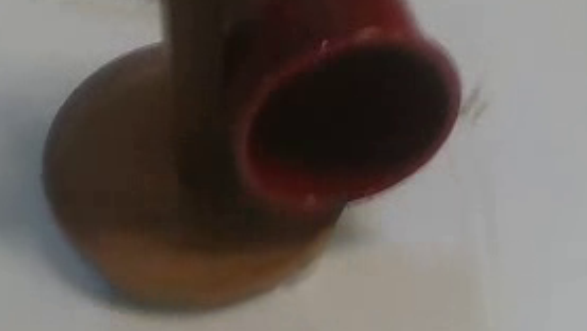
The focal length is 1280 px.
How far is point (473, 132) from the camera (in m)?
0.645
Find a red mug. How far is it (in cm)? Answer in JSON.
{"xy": [346, 98], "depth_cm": 58.5}
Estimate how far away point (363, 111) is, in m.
0.584
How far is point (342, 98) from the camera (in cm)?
58.6
